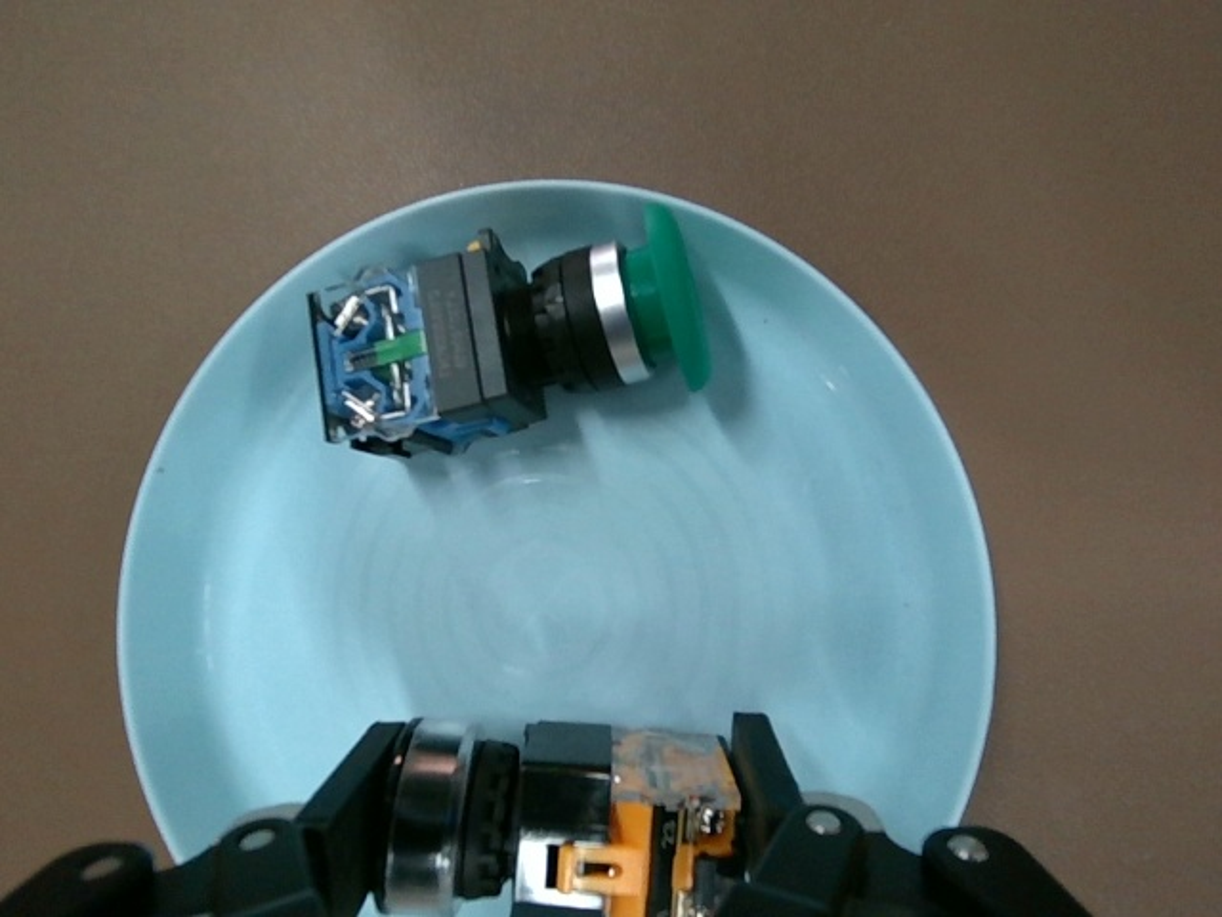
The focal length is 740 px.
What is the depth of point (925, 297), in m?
0.165
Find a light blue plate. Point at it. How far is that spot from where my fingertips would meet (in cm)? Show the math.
Where the fingertips would meet: at (570, 746), depth ~ 16.4 cm
Light blue plate: at (669, 554), depth ~ 16.7 cm
Ahead = object depth - fingertip depth = 16.7 - 16.4 = 0.3 cm
Right of the fingertips ~ 2.2 cm
Down from the fingertips ~ -4.2 cm
Distance = sqrt(ahead**2 + right**2 + down**2) = sqrt(0.3**2 + 2.2**2 + (-4.2)**2) = 4.8 cm
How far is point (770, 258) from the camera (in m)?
0.155
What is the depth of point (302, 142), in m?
0.191
